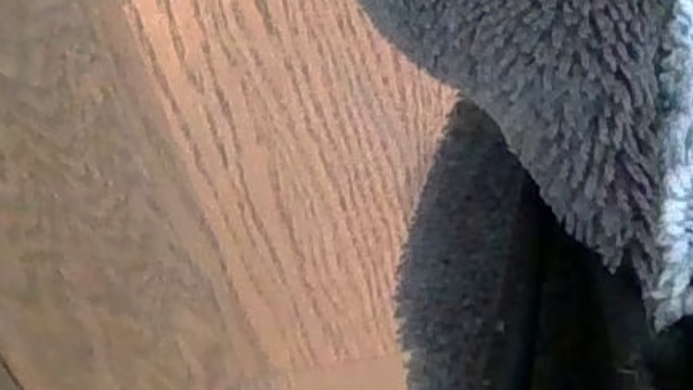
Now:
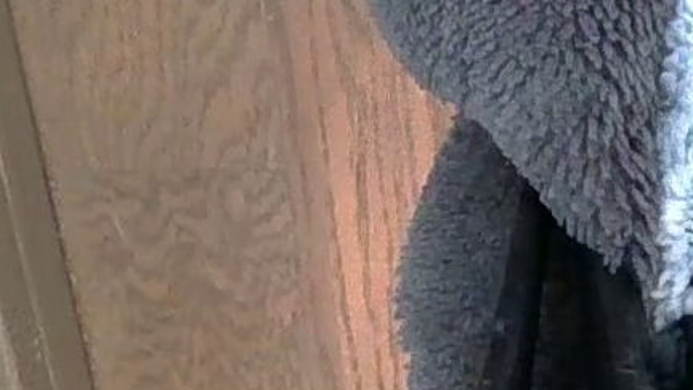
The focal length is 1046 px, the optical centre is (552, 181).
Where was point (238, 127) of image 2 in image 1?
out of view
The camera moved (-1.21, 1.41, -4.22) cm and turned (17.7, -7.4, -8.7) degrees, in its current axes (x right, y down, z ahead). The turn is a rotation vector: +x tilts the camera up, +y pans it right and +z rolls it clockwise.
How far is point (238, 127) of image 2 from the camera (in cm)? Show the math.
In image 1: out of view, so can't triangulate
Depth ≈ 48.3 cm
